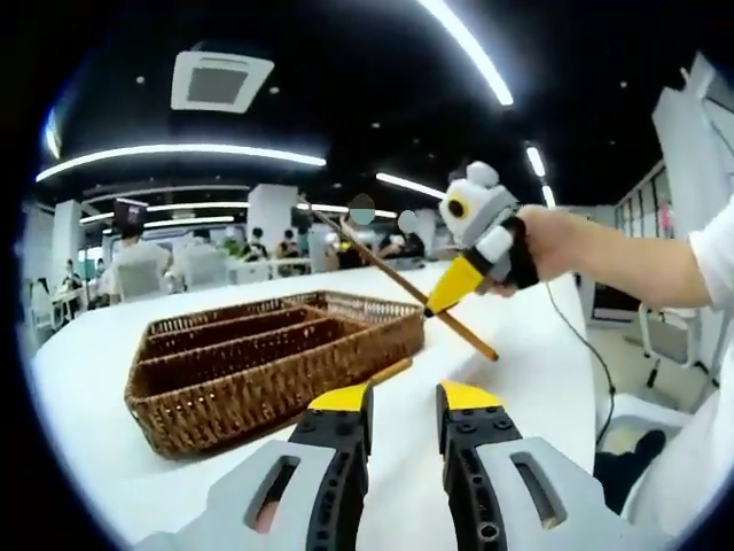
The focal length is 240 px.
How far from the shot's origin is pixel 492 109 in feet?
7.368

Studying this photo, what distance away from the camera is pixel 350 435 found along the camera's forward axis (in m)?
0.073

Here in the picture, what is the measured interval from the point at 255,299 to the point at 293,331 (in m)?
0.468

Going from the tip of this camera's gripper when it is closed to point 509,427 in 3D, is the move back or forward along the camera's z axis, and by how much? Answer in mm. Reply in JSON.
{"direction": "back", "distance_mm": 58}

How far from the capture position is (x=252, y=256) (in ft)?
8.784

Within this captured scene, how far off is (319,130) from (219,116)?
136.1cm

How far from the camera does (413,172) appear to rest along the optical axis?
401.4cm

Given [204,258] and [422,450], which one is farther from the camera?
[204,258]

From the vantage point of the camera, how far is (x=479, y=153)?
3.338 metres

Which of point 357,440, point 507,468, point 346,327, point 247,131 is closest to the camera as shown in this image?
point 507,468

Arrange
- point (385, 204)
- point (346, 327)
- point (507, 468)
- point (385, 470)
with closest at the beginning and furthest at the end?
point (507, 468) → point (385, 470) → point (346, 327) → point (385, 204)

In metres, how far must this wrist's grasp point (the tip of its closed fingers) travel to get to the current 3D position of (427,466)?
0.065

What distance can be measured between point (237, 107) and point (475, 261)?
264.0 cm

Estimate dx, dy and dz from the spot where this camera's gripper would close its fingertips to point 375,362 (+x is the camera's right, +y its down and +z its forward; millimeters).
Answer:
(-16, 30, 116)

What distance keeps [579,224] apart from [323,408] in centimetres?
28.0

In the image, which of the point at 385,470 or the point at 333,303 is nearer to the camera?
the point at 385,470

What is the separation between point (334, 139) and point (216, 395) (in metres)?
3.563

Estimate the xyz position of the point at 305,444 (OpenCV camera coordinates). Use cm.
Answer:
(-3.0, 5.5, 6.5)

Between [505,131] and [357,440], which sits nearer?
[357,440]

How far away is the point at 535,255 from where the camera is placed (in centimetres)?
22.9

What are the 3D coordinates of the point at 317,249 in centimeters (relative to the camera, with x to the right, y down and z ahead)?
(-54.4, -24.1, 166.1)

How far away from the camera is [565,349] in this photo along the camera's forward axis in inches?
10.02

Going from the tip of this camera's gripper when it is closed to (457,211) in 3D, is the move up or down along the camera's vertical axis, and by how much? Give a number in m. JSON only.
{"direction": "up", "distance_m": 0.128}

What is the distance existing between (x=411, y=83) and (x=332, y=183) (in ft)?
8.853

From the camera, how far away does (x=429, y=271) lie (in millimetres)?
1169

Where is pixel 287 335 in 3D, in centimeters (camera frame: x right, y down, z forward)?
(-11.9, 5.8, 25.0)

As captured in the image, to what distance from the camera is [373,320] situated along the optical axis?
38.0 centimetres
